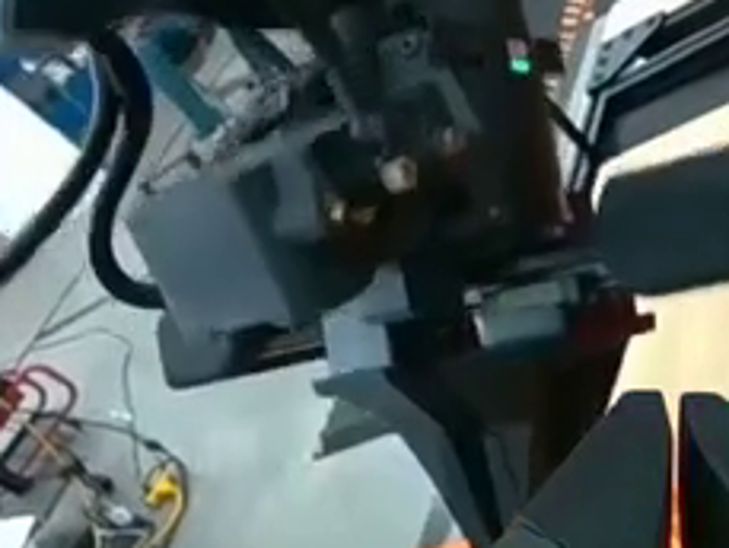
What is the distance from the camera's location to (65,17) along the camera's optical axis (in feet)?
0.716

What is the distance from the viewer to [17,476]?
3552mm

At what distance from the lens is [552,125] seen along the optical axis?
25.1cm

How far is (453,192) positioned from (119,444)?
11.289 ft

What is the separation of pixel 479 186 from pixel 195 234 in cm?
6.1

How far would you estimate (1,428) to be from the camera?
3.661m

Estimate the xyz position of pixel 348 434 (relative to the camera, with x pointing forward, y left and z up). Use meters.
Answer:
(2.561, 0.026, -0.388)

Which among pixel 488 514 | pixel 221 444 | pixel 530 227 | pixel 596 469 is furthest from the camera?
pixel 221 444

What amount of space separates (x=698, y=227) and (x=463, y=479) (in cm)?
10.1

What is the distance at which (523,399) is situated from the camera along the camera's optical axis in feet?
0.812

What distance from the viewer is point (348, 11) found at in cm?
24.2

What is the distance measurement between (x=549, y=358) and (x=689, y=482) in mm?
153

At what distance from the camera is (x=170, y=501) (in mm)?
3040

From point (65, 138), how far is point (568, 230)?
18.599 ft

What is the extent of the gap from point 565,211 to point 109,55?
0.107m

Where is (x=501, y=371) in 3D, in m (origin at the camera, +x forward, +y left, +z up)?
(0.246, -0.033, -0.023)

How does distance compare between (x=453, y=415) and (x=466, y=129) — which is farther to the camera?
(x=453, y=415)

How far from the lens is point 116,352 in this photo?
4.212 metres

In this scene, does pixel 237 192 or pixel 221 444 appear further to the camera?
pixel 221 444

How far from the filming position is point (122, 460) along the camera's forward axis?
3.442 metres

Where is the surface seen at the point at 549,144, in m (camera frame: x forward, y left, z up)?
(0.246, -0.045, 0.031)

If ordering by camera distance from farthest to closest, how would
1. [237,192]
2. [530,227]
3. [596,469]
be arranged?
[530,227] > [237,192] > [596,469]
